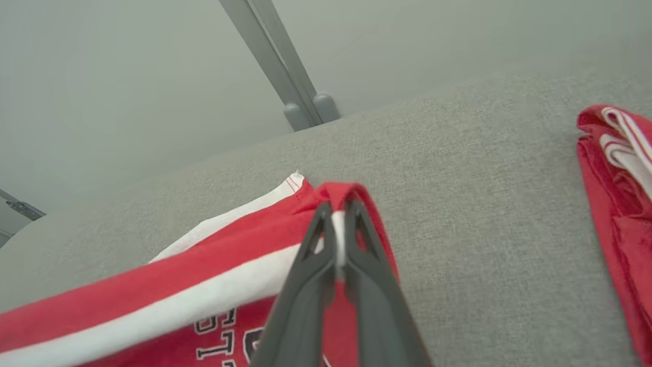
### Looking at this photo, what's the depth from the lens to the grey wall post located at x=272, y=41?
57.1 cm

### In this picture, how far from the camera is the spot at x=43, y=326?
12.8 cm

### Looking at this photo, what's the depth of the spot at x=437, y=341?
18.1 cm

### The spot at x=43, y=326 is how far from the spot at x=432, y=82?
63.0 cm

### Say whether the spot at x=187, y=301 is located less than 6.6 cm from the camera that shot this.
No

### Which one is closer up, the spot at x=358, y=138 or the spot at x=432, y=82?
The spot at x=358, y=138

